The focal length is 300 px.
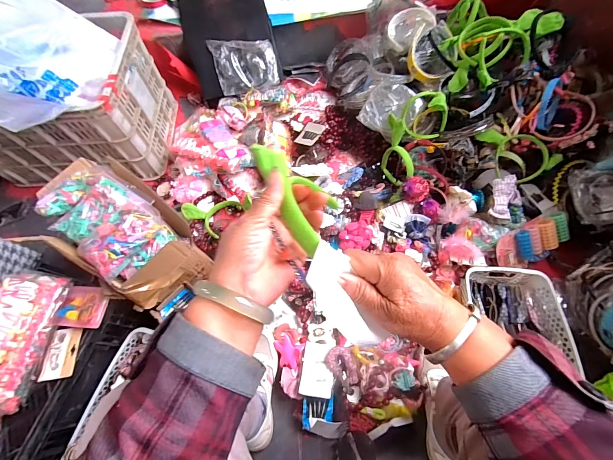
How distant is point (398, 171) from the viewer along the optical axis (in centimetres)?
85.3

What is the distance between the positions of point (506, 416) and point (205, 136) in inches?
34.90

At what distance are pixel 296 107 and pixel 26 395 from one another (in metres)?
0.969

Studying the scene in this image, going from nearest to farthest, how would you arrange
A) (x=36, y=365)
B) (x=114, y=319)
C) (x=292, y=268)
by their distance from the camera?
1. (x=292, y=268)
2. (x=36, y=365)
3. (x=114, y=319)

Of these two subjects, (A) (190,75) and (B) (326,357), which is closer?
(B) (326,357)

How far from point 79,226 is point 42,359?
0.846 feet

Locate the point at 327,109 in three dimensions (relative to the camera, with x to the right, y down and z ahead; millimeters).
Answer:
(69, -388, 985)

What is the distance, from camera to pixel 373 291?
0.849ft

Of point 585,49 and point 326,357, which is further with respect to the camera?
point 585,49

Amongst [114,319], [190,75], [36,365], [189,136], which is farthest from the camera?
[190,75]

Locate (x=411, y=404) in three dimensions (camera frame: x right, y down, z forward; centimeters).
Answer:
(22.7, 37.9, 66.2)

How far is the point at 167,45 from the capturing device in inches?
38.81

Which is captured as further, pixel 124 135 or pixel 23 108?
pixel 124 135

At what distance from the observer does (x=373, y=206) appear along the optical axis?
2.663ft

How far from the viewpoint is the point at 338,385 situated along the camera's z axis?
676 mm

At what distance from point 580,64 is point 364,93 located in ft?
2.360

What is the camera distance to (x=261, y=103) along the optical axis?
972mm

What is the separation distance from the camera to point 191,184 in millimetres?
867

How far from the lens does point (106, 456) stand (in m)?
0.211

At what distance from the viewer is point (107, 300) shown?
602 millimetres

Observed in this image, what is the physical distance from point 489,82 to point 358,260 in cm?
72.3

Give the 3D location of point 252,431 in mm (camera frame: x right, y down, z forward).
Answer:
(-99, 372, 563)

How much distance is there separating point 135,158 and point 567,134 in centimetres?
114.8
